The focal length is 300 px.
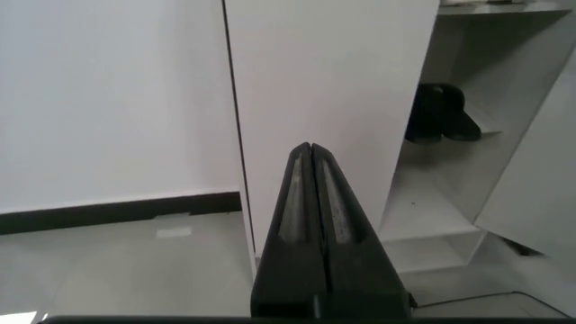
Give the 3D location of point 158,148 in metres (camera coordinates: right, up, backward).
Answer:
(-0.310, 0.040, -0.712)

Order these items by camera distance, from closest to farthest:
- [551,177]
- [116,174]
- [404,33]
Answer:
[404,33] → [551,177] → [116,174]

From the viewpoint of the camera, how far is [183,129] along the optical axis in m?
0.688

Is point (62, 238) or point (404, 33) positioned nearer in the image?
point (404, 33)

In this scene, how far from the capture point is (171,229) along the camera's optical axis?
74.0 centimetres

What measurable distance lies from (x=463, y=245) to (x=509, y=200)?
5.83 inches

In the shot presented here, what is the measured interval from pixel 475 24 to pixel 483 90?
13.9 cm

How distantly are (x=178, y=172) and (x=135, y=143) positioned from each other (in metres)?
0.124

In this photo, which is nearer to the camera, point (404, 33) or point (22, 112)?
point (404, 33)

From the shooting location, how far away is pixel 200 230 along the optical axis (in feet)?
2.423

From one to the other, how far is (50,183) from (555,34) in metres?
1.066

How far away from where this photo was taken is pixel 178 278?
642mm

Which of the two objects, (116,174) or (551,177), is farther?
(116,174)

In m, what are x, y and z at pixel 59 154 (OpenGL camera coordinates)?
(-0.531, 0.026, -0.685)

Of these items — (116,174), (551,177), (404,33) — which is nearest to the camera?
(404,33)

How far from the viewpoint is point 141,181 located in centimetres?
76.3

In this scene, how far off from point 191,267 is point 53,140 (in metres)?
0.424

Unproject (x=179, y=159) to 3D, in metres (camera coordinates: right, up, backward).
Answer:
(-0.269, 0.014, -0.739)

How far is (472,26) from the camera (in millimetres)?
606

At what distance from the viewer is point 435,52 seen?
0.658 meters

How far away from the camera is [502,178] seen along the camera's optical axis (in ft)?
1.850

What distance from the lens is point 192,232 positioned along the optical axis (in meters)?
0.733

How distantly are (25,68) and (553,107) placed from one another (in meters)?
0.942
